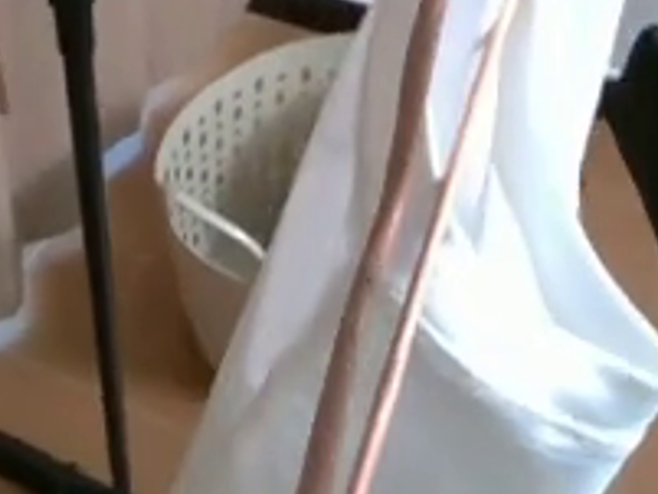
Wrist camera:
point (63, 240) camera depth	150 centimeters
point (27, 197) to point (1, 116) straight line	17 centimeters
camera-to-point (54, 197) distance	140 centimeters
